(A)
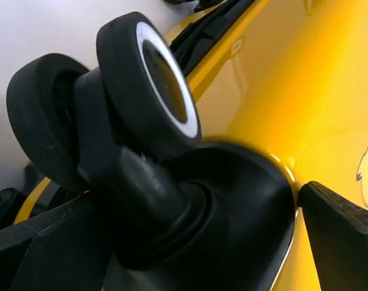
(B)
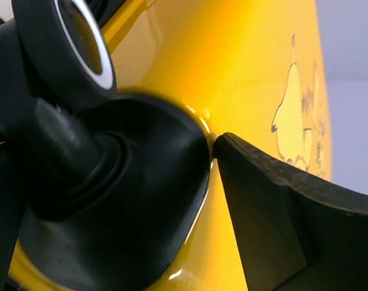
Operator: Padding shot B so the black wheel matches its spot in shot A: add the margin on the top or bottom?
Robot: top
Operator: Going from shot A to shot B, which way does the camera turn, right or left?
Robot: right
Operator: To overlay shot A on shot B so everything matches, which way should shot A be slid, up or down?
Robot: up
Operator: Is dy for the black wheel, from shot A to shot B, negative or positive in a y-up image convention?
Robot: positive
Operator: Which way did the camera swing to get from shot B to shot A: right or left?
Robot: left
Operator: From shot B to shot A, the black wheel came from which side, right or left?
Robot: left
